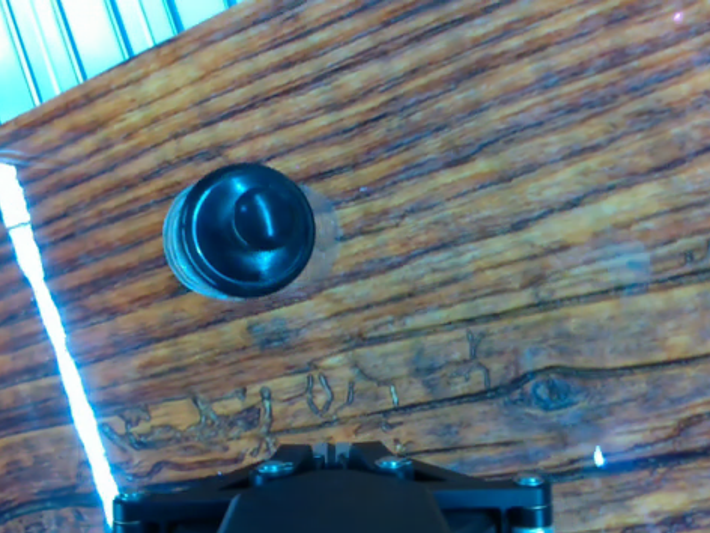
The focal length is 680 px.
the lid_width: 0.06 meters
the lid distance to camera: 0.28 meters
